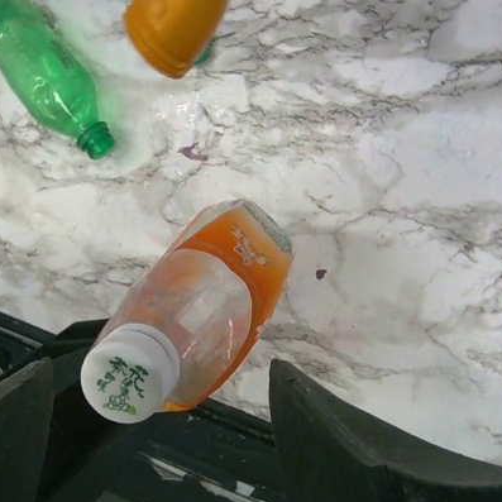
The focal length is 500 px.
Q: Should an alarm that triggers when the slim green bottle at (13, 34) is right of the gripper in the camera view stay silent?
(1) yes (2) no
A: 1
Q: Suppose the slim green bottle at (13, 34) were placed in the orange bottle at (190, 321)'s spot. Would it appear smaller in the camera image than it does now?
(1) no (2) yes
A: 1
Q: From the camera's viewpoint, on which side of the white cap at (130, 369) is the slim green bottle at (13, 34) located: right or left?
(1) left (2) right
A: 1
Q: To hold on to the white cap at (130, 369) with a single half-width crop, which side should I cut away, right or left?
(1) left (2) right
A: 2
